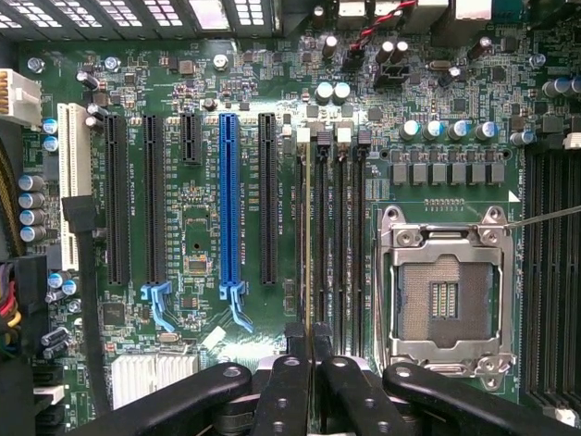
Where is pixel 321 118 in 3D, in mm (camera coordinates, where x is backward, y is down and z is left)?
(-197, -53, -17)

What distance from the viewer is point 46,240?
0.654 feet

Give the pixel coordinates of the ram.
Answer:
(307, 236)

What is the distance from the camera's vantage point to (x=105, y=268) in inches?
7.87

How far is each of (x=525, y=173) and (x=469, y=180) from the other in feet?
0.108

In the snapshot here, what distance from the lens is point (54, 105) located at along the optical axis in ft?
0.646

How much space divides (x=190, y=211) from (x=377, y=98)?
0.119 meters

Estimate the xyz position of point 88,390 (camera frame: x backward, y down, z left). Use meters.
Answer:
(-0.201, 0.097, 0.114)

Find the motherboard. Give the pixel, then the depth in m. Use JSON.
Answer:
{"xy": [198, 144], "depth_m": 0.192}

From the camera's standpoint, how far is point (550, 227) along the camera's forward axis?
19.6 centimetres

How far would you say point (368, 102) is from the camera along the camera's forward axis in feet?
0.647

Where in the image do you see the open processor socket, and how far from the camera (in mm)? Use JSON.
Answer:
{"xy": [446, 295], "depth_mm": 198}

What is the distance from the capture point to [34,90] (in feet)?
0.627

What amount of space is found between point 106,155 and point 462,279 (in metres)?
0.201

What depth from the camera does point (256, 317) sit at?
0.200 m

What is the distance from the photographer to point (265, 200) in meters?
0.195
